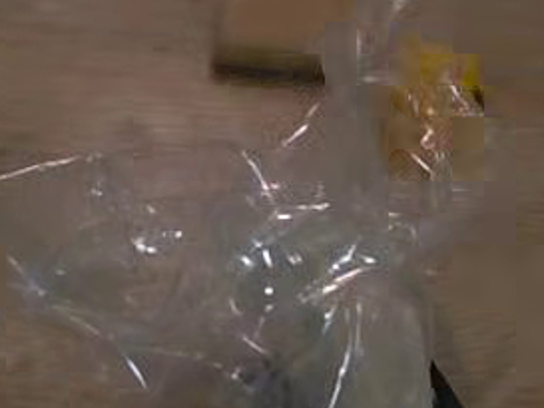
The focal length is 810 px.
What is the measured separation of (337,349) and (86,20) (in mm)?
185

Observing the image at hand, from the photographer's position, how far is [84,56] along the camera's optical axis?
9.20 inches

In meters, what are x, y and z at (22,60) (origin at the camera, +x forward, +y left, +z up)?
(0.230, 0.071, 0.041)

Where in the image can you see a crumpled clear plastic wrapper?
(281,273)

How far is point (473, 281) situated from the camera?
0.180m

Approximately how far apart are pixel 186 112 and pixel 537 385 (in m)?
0.112

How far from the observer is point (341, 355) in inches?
3.42

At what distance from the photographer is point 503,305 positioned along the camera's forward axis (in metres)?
0.179

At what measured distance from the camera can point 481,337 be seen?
17.2 centimetres

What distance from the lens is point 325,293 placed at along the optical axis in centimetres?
9.8

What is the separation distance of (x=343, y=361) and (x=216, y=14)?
0.184 meters

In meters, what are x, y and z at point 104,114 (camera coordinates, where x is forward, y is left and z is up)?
(0.217, 0.045, 0.024)

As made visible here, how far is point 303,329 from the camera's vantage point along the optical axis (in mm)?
92

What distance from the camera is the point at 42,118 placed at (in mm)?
213
